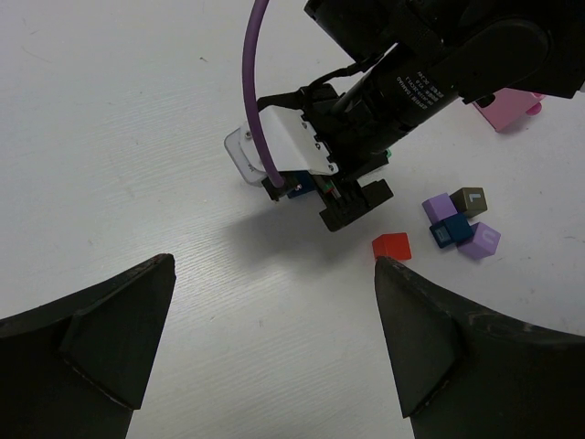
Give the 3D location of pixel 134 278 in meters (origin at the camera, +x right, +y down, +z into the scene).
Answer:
(-0.048, 0.018, 0.113)

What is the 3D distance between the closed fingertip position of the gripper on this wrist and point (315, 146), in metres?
0.147

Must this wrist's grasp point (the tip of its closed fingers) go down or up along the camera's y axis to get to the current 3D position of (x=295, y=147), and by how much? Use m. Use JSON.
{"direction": "up", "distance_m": 0.068}

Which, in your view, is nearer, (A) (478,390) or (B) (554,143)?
(A) (478,390)

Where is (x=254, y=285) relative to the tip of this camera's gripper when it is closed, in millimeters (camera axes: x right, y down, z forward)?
(-27, 49, 226)

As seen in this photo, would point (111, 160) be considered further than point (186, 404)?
Yes

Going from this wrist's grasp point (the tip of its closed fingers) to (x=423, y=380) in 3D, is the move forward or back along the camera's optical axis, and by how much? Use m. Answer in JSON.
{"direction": "back", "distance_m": 0.052}

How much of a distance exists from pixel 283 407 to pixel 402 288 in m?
0.281

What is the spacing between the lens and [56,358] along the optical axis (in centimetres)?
7.4

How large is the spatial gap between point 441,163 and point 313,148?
26.8cm

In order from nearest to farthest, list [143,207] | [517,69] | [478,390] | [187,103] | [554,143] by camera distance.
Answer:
[478,390] → [517,69] → [143,207] → [187,103] → [554,143]

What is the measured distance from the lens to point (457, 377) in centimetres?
7.9

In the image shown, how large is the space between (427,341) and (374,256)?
12.51 inches

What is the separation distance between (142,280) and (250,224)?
0.913 feet

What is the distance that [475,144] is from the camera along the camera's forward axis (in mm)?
484

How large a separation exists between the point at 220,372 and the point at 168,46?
0.388 metres

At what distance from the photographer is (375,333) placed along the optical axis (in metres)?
0.382

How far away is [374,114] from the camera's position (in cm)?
26.1

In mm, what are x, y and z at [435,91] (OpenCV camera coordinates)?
(94, -82, 223)

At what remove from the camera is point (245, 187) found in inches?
15.99

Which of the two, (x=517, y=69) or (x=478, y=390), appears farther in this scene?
(x=517, y=69)

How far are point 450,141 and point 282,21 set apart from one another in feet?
0.918

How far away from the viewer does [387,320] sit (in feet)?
0.434

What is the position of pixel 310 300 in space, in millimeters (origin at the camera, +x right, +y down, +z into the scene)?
(26, 82, 380)

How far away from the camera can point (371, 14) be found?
0.709 ft

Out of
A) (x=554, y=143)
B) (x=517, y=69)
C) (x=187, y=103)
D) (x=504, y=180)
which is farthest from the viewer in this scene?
(x=554, y=143)

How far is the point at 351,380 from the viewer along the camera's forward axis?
36.3 centimetres
